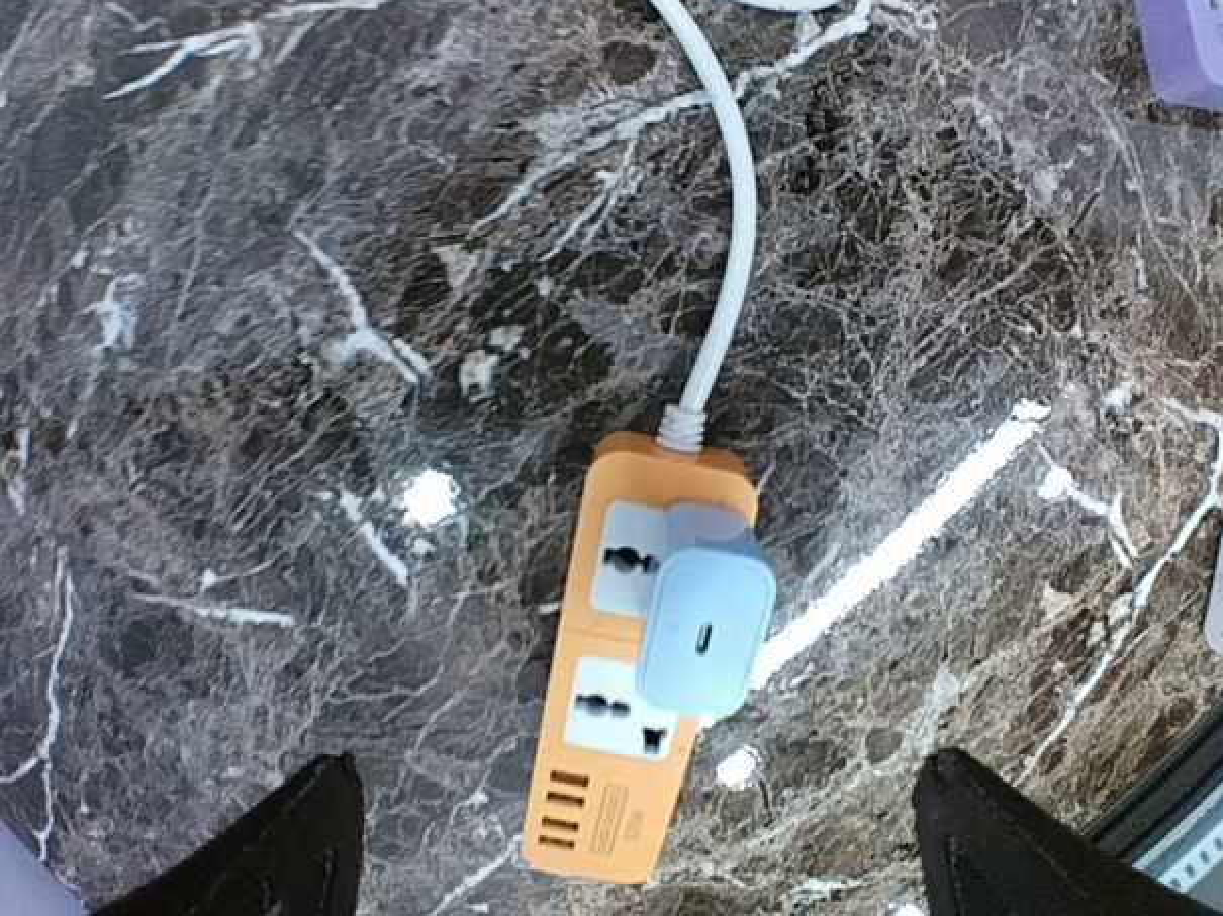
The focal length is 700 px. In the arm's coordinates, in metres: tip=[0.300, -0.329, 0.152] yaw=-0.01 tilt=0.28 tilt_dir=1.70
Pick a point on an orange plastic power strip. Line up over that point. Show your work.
Orange plastic power strip: at (599, 809)
Going straight down, the gripper lands at: (655, 636)
Offset right in the image ≈ -0.021 m
Offset up in the image ≈ -0.087 m
Image right, in the arm's axes = (cos(yaw), sin(yaw)) = (cos(-0.01), sin(-0.01)) = (1.000, -0.010)
Image up, in the arm's axes = (-sin(yaw), cos(yaw)) = (0.010, 1.000)
Move = offset right × image right + offset up × image up = -0.021 × (1.000, -0.010) + (-0.087) × (0.010, 1.000) = (-0.022, -0.087) m
New position = tip + move = (0.300, -0.329) + (-0.022, -0.087) = (0.278, -0.416) m
Length of the move = √((-0.022)² + (-0.087)²) = 0.090 m
Already lined up (within 0.02 m)? 0.090 ≥ 0.02, so no
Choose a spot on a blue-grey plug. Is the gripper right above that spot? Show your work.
Blue-grey plug: at (716, 587)
Going straight down, the gripper lands at: (655, 636)
Offset right in the image ≈ 0.014 m
Offset up in the image ≈ 0.011 m
Image right, in the arm's axes = (cos(yaw), sin(yaw)) = (cos(-0.01), sin(-0.01)) = (1.000, -0.010)
Image up, in the arm's axes = (-sin(yaw), cos(yaw)) = (0.010, 1.000)
Move = offset right × image right + offset up × image up = 0.014 × (1.000, -0.010) + 0.011 × (0.010, 1.000) = (0.014, 0.011) m
New position = tip + move = (0.300, -0.329) + (0.014, 0.011) = (0.314, -0.318) m
Length of the move = √(0.014² + 0.011²) = 0.018 m
Lined up (within 0.02 m)? 0.018 < 0.02, so yes
